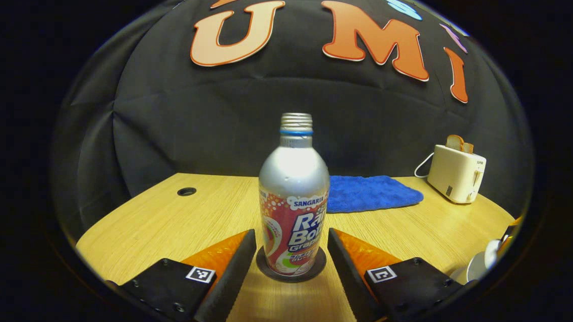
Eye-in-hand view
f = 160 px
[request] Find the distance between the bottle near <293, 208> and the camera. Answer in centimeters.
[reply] ~10.9 cm
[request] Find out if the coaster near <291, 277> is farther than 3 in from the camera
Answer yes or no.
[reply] yes
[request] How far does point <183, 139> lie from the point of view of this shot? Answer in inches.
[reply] ~16.0 in
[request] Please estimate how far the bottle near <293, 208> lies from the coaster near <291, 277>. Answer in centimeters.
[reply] ~12.1 cm
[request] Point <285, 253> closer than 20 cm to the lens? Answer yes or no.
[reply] yes
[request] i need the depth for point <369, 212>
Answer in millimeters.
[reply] ~288 mm
